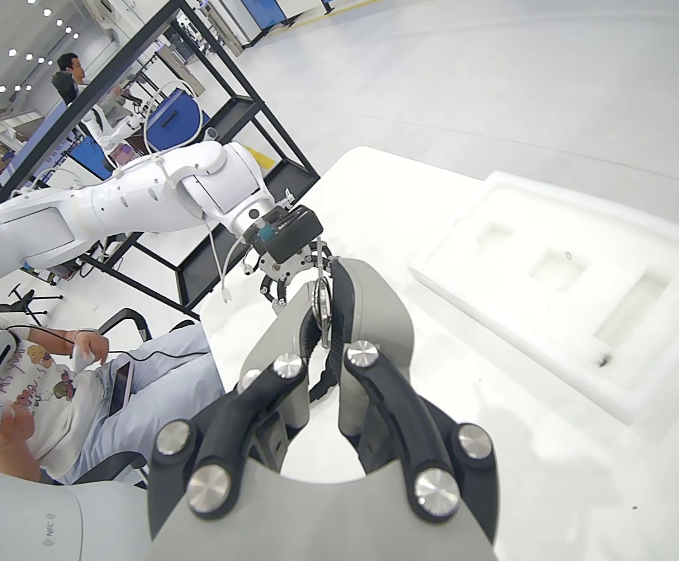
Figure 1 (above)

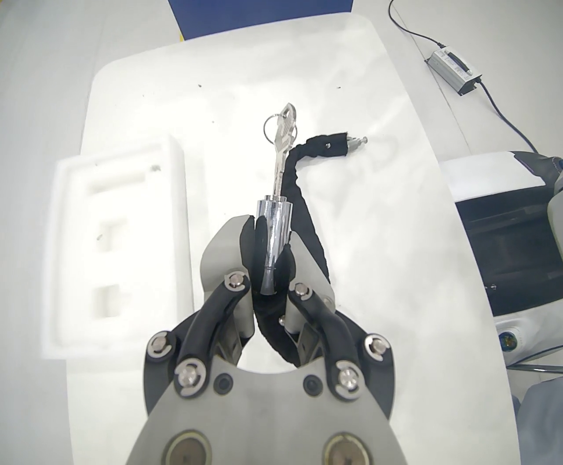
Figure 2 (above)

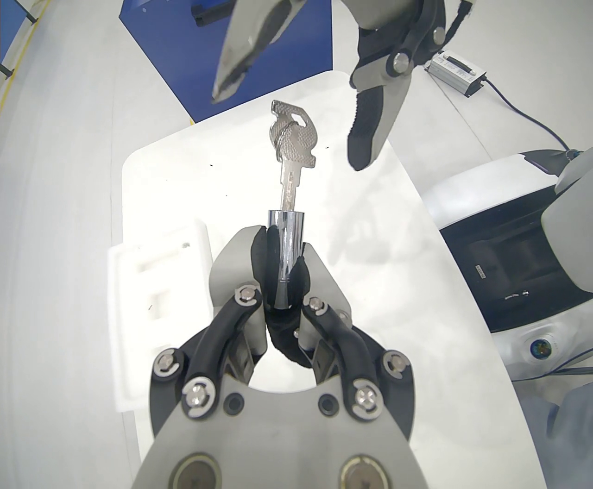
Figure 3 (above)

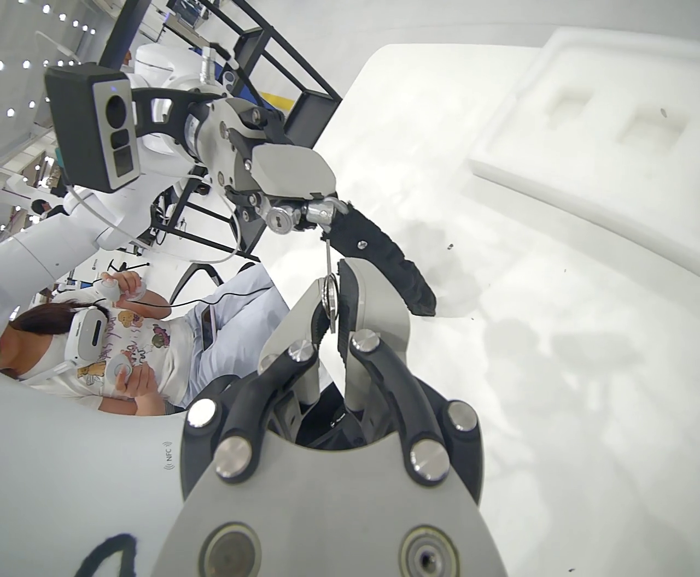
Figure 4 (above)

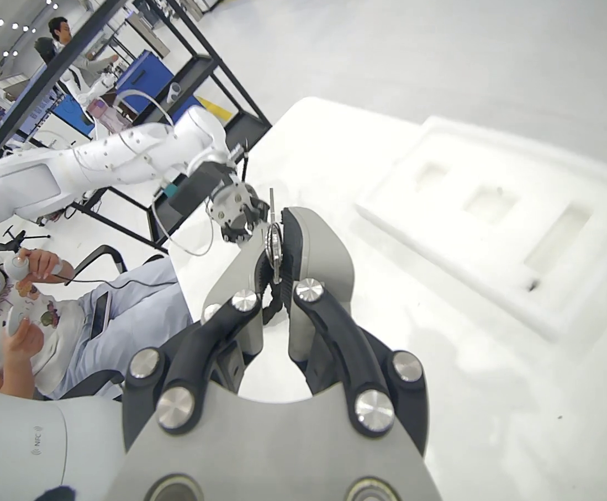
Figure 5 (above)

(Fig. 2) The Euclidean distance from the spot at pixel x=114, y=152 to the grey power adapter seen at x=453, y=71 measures 154.5 cm.
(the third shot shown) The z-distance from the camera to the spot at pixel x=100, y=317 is 112.4 cm.
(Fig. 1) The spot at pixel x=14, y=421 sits 59.8 cm from the camera.
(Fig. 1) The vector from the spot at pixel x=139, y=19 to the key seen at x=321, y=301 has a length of 686.0 cm.
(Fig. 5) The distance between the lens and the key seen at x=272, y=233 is 11.7 cm.
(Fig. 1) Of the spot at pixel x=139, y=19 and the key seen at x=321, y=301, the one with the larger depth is the spot at pixel x=139, y=19.
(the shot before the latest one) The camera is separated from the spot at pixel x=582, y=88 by 27.0 cm.
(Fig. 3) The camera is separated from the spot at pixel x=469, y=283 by 62.4 cm.
